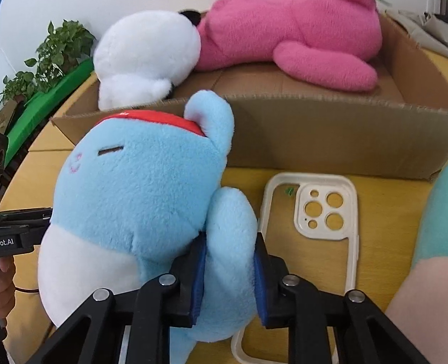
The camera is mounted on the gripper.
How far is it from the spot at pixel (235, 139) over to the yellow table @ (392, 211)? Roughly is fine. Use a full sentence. From the spot at pixel (235, 139) to the yellow table @ (392, 211) it is 15 cm.
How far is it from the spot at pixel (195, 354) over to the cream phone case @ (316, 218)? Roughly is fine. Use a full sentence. From the spot at pixel (195, 354) to the cream phone case @ (316, 218) it is 14 cm.
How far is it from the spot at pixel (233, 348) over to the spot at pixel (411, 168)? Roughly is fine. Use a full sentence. From the spot at pixel (233, 348) to the spot at pixel (411, 168) it is 20 cm.
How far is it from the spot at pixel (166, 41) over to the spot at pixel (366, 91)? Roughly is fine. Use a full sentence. From the spot at pixel (166, 41) to the spot at pixel (366, 91) it is 26 cm.
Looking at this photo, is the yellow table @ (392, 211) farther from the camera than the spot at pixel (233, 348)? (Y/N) Y
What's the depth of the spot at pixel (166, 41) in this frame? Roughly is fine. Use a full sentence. The distance from the camera to the spot at pixel (166, 41) is 22 cm.
